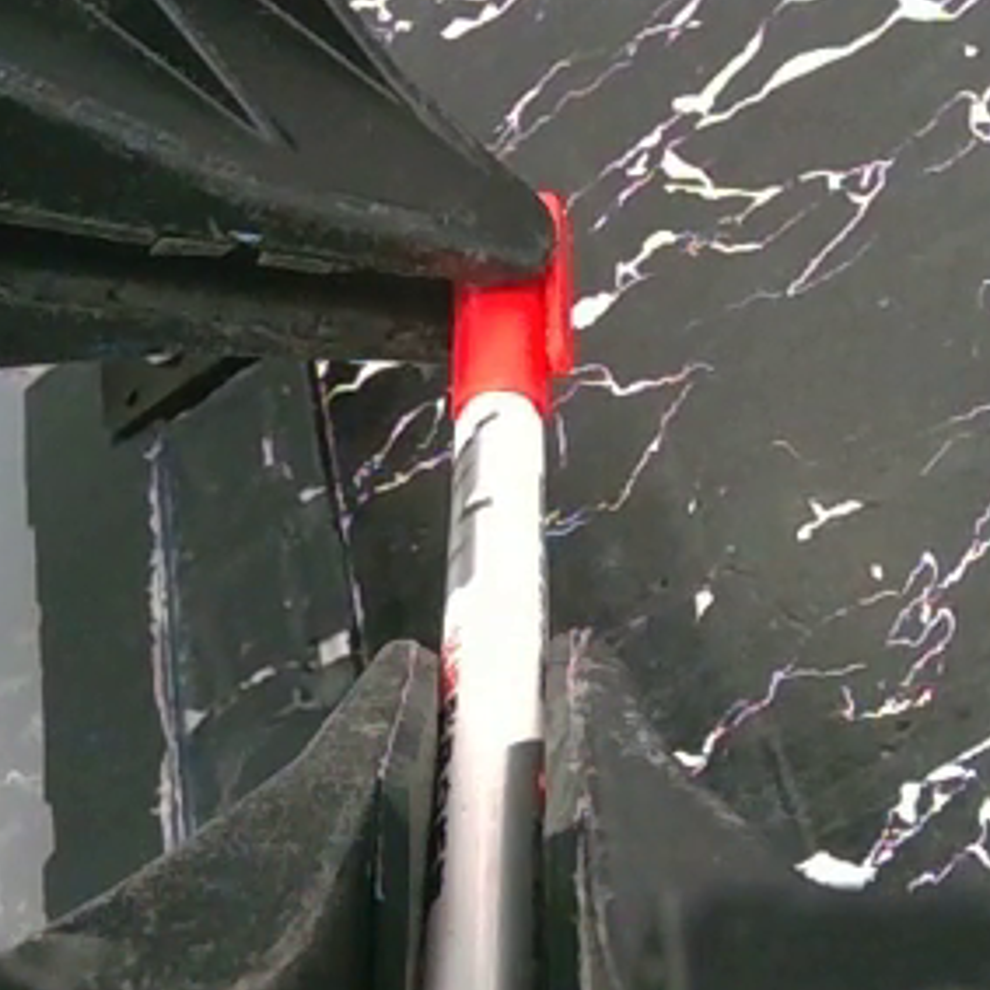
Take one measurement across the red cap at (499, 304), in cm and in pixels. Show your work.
Physical size ≈ 1.4 cm
Opposite edges: (456, 304), (568, 304)
Size in pixels = 568 − 456 = 112 px
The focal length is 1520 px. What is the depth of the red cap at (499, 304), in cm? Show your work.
Depth = focal length × physical size ÷ size in pixels = 1520 × 1.4 ÷ 112 = 19.0 cm
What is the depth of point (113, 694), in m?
0.456
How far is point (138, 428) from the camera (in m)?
0.503
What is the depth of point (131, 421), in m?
0.504
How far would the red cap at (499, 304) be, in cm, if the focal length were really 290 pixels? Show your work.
Depth = focal length × physical size ÷ size in pixels = 290 × 1.4 ÷ 112 = 3.6 cm
